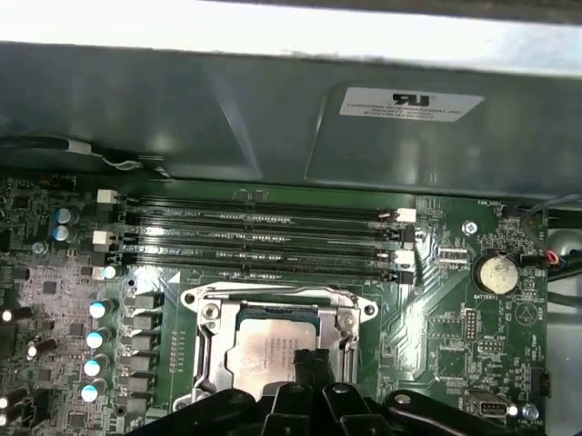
The z-distance from the camera to point x=377, y=314 is 19.1 cm.
Between point x=54, y=125 and the coin battery at x=498, y=270, the one that comes first in depth is point x=54, y=125.
From the cpu at x=259, y=356 to the coin battery at x=498, y=270 it is 13.2 cm.
Point x=348, y=206 appears at a camera distance of 19.3 cm.
The depth of the cpu at x=259, y=356 is 18.2 cm.
Subtracting the depth of point x=279, y=146 from that of point x=366, y=250 gives 6.5 cm.
The direct distance between point x=377, y=314 and point x=366, y=250 works out to 3.5 cm.
